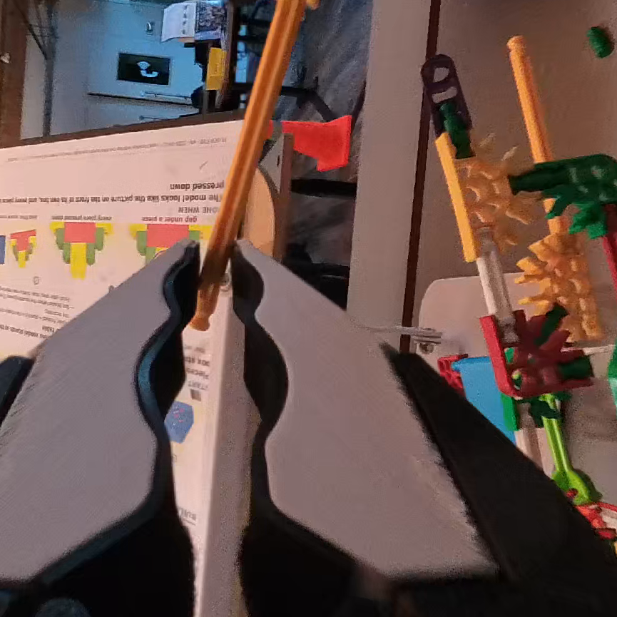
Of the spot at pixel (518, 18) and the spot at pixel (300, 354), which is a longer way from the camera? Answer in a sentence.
Of the spot at pixel (518, 18) and the spot at pixel (300, 354), the one sitting further away is the spot at pixel (518, 18).

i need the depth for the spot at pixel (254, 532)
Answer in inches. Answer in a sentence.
Along the camera's viewing axis, the spot at pixel (254, 532) is 3 inches out.

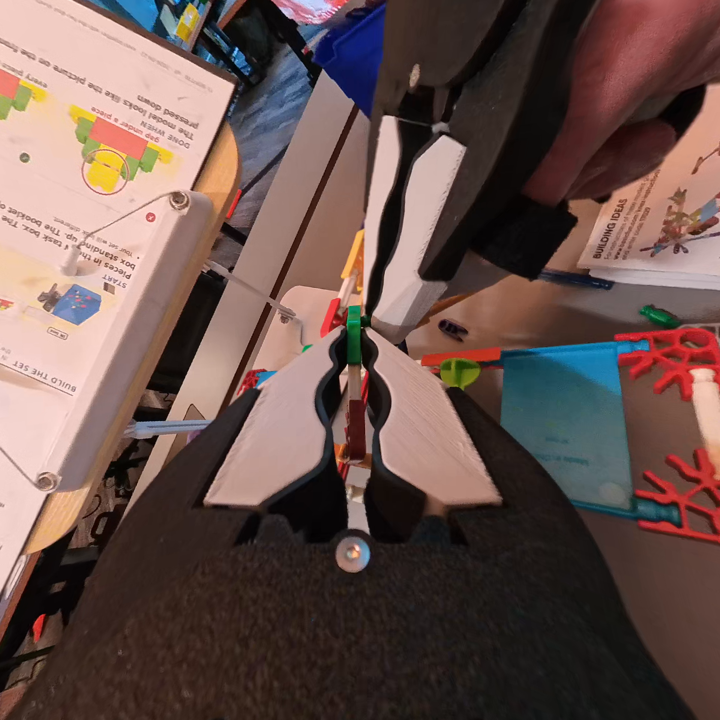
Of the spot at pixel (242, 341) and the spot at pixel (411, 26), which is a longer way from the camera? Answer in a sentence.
Of the spot at pixel (242, 341) and the spot at pixel (411, 26), the one sitting further away is the spot at pixel (242, 341).

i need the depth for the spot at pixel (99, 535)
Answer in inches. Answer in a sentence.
Along the camera's viewing axis, the spot at pixel (99, 535) is 80 inches out.

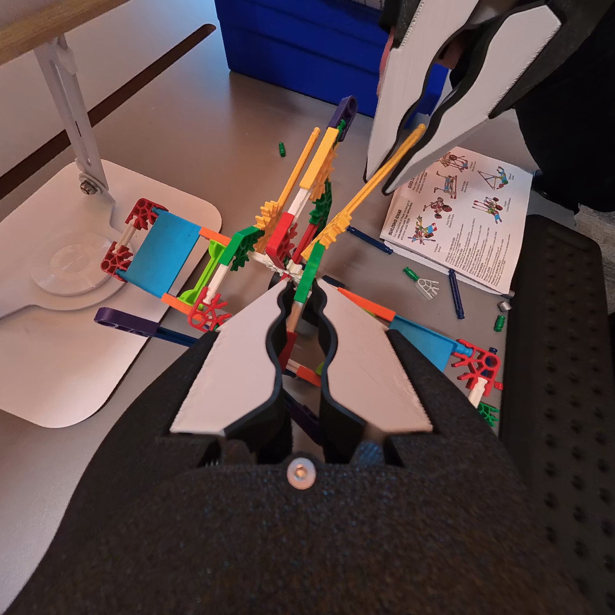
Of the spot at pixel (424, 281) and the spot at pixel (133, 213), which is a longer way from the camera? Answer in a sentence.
Of the spot at pixel (424, 281) and the spot at pixel (133, 213), the one sitting further away is the spot at pixel (424, 281).

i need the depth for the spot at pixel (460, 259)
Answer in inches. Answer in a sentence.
Along the camera's viewing axis, the spot at pixel (460, 259) is 11 inches out.

